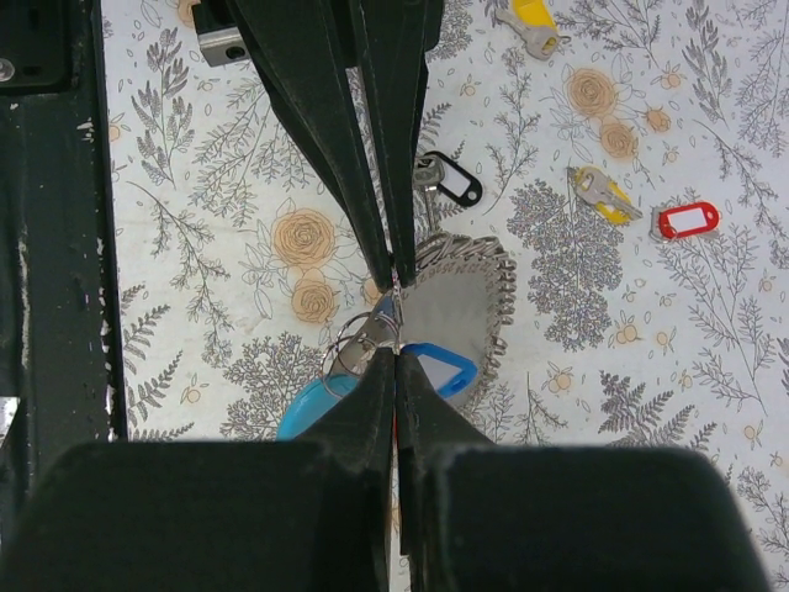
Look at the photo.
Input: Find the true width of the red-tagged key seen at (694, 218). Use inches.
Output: That'd be about 0.9 in.
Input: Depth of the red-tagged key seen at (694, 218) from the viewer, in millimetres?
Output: It's about 345 mm away.
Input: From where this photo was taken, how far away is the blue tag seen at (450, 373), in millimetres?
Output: Close to 171 mm.
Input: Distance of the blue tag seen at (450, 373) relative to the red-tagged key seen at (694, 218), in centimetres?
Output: Close to 27.5 cm.
